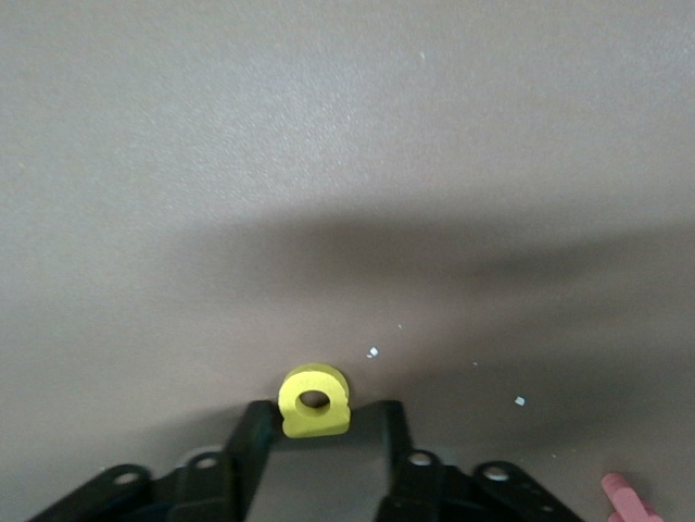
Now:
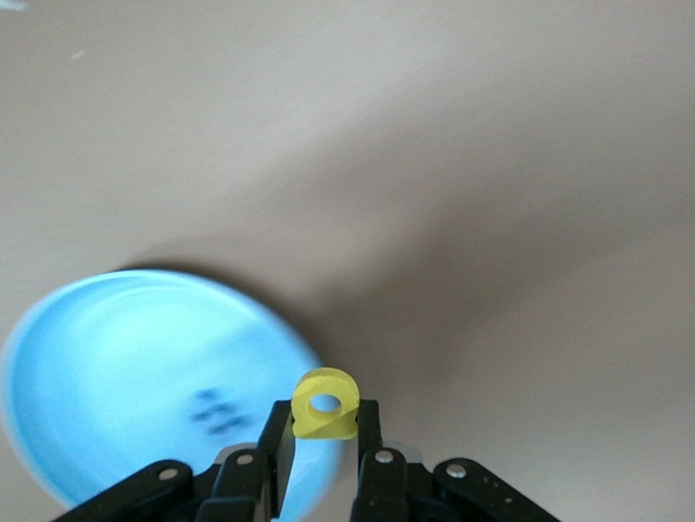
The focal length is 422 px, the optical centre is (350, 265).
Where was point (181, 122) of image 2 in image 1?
out of view
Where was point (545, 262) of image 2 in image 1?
[49, 359]
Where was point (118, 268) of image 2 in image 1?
out of view
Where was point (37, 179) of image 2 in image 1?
out of view
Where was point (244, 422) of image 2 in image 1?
out of view
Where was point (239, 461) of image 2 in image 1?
on the gripper
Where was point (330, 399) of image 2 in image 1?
moved
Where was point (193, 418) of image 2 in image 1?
out of view
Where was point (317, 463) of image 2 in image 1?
out of view
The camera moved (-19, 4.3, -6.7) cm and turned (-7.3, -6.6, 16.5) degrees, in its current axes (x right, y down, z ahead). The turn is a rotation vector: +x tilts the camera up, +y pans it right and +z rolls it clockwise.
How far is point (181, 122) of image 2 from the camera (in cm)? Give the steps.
Same point in image 1: out of view, so can't triangulate
Depth by eye ≈ 21.9 cm
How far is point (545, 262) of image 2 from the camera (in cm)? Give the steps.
Same point in image 1: (49, 359)
Lens distortion: small
Without the rotation = (49, 359) rotated by (7.3, 6.6, -16.5) degrees = (151, 367)
Shift in x = 151 - 545 = -394 px
Pixels from centre = 151 - 350 = -199 px
Depth = (focal length · move right - pixels from centre · move ahead) / shift = (422 · (-19) - (-199) · (-6.7)) / (-394) = (-8018 - 1333.3) / (-394) = -9351.3 / (-394) = 23.7 cm
